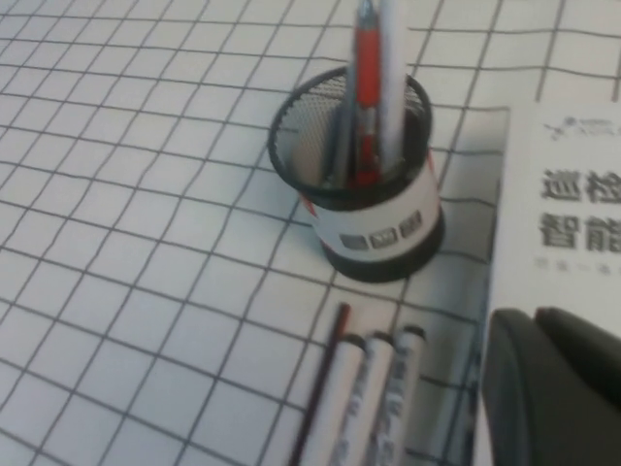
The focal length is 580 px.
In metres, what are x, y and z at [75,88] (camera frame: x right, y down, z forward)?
(-0.235, -0.156, 0.612)

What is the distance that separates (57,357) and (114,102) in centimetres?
26.7

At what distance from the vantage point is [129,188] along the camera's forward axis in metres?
0.50

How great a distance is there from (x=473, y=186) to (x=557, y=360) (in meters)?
0.31

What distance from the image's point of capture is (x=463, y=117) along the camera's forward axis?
428mm

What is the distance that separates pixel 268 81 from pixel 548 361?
466 millimetres

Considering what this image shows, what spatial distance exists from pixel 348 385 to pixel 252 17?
39.7 cm

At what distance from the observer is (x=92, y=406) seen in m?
0.39

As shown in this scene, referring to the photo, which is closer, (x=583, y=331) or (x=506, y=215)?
(x=583, y=331)

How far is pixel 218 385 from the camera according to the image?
37.2cm

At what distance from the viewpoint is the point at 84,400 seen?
0.40m

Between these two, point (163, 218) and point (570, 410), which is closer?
point (570, 410)

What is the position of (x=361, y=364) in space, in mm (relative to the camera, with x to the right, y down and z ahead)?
(34, 73, 343)

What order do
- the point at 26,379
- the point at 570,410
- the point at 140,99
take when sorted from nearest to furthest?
the point at 570,410, the point at 26,379, the point at 140,99

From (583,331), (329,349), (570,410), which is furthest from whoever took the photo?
(329,349)

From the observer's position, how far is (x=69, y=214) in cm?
50.6

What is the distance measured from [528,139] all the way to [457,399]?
0.480 feet

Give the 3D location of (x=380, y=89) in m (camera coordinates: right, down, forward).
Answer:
(0.042, -0.080, 0.315)

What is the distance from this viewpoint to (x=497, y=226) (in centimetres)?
29.8

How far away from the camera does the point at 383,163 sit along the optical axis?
0.32m

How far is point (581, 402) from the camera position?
0.08 m

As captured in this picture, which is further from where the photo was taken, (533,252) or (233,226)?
(233,226)

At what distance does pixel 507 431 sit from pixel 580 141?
9.75 inches
